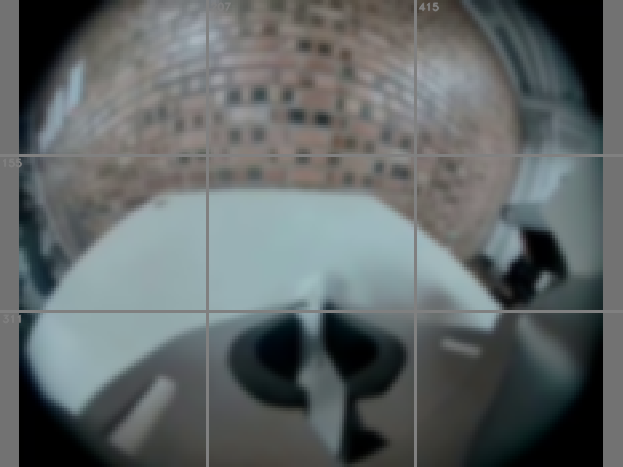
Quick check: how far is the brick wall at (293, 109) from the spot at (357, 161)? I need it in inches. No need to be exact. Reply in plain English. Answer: roughly 11in
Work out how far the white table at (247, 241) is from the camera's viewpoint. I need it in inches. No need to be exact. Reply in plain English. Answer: About 8in.
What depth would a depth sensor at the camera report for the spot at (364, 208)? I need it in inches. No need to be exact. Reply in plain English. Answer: About 15in from the camera.
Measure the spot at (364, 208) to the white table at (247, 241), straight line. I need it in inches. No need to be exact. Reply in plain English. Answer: roughly 12in
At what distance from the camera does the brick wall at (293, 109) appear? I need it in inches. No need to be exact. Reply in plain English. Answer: That's 13in.
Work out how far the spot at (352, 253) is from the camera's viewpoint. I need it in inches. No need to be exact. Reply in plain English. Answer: 8in from the camera.
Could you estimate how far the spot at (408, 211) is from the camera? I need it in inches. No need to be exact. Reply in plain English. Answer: Somewhere near 24in.
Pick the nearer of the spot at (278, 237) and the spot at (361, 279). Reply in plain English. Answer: Should be the spot at (361, 279).
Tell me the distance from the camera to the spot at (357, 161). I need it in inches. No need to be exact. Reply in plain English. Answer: Around 17in.
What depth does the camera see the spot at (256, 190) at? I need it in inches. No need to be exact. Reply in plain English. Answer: Estimated at 16in.
